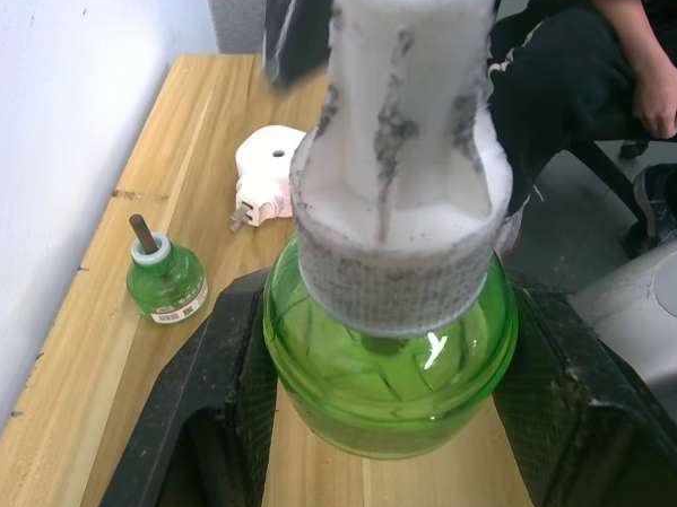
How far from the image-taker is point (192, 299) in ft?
0.884

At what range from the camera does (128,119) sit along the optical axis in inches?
16.28

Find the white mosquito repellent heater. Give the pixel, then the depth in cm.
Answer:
[269, 174], 32.4 cm

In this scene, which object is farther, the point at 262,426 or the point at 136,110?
the point at 136,110

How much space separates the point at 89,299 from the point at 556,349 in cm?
29.2

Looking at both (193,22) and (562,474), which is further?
(193,22)

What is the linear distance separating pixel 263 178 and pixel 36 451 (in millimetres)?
207

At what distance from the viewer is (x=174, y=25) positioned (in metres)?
0.527

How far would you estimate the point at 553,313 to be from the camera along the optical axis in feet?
0.228

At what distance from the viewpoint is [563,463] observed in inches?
2.45

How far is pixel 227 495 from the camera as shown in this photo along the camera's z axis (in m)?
0.064

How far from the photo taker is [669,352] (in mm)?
298

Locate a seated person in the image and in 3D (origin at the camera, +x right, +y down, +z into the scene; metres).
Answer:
[614,44], at (0.447, -0.339, 0.706)

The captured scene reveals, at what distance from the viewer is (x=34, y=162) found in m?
0.289

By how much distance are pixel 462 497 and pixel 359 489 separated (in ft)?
0.159

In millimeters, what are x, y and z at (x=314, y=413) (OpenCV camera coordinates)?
(-4, 25, 71)

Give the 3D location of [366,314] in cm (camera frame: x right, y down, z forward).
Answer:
(0.4, 0.8, 5.9)

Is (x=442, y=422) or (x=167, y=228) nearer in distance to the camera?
(x=442, y=422)
